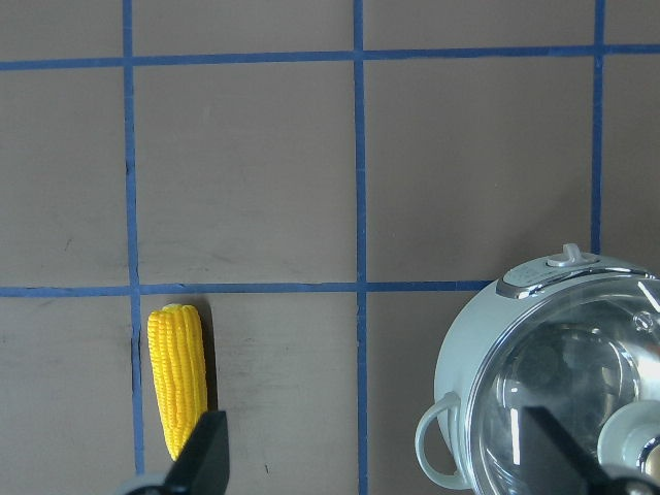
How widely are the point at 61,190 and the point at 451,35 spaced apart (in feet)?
1.437

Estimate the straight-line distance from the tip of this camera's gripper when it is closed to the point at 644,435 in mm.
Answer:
254

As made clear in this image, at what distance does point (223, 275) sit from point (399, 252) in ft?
0.614

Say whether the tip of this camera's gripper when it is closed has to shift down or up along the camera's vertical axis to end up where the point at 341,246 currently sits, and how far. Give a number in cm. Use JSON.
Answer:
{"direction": "up", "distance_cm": 5.8}

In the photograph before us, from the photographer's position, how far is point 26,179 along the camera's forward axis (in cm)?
50.6

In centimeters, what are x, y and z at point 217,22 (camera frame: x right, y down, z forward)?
(-12.2, -23.3, 49.3)

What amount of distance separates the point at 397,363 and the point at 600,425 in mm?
196

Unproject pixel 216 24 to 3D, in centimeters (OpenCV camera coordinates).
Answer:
(-12.3, -23.1, 49.4)

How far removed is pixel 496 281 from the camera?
1.464 ft

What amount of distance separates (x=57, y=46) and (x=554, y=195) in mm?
541

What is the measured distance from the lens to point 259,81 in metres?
0.495

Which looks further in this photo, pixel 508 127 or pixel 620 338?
pixel 508 127

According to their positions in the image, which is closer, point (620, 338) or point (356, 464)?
point (620, 338)

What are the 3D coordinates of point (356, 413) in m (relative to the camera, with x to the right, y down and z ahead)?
(0.023, 0.176, 0.504)

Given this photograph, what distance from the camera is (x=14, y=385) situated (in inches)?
20.28

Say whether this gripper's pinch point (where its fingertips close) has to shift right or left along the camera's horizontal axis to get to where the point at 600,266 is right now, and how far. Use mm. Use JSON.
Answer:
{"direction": "right", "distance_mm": 199}

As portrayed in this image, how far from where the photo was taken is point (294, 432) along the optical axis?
1.663ft

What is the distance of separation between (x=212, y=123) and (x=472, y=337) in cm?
33.2

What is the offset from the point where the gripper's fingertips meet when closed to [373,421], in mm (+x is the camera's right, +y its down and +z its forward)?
(30, 126, 343)

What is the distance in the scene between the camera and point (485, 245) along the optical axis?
19.42 inches

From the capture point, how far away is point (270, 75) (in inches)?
19.45

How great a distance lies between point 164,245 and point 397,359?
273mm

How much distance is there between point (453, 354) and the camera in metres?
0.412

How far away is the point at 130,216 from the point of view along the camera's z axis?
50.4 cm
